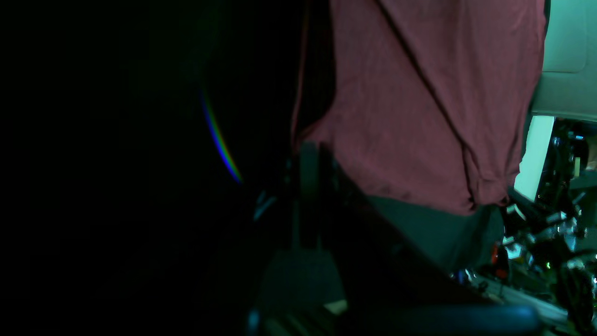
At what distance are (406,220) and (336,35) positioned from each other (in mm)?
166

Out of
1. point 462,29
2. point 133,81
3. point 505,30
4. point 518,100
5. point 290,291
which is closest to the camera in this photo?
point 133,81

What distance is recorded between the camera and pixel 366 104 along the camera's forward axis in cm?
15.1

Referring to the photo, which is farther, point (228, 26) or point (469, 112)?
point (469, 112)

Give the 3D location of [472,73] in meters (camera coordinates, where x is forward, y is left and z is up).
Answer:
(0.257, -0.173, 0.098)

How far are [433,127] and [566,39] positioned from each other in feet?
2.33

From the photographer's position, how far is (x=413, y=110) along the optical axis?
0.19 metres

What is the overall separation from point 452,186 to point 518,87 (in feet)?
1.01

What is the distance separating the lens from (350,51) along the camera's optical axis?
13.3 cm

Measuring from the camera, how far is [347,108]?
14.0cm

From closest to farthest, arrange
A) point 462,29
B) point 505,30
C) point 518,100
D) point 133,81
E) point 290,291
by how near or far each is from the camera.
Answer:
point 133,81, point 290,291, point 462,29, point 505,30, point 518,100

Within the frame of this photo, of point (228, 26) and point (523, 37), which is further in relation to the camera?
point (523, 37)

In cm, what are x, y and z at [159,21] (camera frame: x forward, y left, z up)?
(7.6, 4.3, 4.5)

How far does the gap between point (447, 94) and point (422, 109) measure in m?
0.04

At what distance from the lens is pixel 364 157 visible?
159 millimetres

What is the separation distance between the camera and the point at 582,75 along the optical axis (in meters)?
0.58

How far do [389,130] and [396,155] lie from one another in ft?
0.07

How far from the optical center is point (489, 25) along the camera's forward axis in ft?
0.89

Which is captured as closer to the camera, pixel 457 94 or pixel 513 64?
pixel 457 94

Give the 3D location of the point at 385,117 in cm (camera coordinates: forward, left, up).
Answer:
(16.6, -5.4, 3.4)

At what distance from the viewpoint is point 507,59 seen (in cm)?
35.2

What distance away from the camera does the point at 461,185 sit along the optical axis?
1.002ft

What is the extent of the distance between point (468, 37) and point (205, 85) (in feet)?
0.84
